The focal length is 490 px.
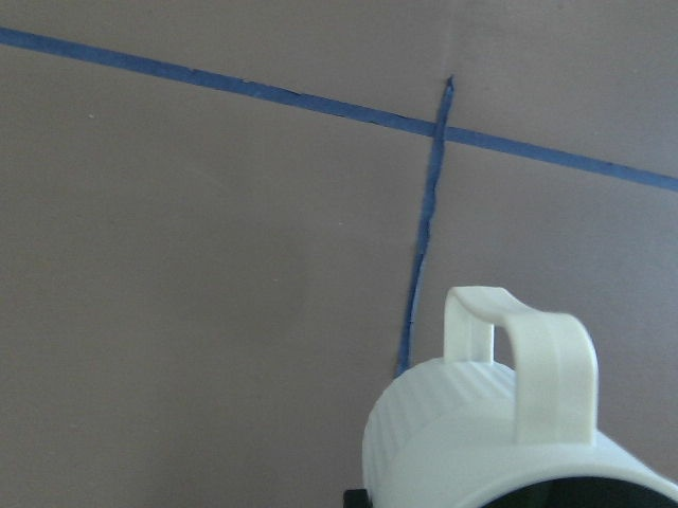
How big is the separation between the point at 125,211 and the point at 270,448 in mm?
168

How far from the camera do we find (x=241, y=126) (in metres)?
0.31

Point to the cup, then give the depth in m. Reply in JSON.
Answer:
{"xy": [498, 443], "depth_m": 0.134}

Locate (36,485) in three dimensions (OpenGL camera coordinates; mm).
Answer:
(-171, -129, -276)

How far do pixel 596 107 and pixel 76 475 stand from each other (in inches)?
16.56

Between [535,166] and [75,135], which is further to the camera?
[535,166]

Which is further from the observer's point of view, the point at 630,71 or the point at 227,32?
the point at 630,71

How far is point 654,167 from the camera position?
14.57 inches

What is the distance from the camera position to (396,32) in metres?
0.33

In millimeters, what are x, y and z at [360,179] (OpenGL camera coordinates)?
(14, 51, -322)

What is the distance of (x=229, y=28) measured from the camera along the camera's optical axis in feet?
1.01

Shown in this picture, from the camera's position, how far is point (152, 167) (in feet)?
0.97

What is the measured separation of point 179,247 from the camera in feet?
0.97

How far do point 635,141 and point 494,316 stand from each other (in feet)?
0.96

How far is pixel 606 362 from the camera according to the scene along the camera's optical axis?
35.6 centimetres

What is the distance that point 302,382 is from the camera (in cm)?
31.0

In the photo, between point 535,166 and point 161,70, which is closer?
point 161,70

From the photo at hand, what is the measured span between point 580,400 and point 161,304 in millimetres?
234
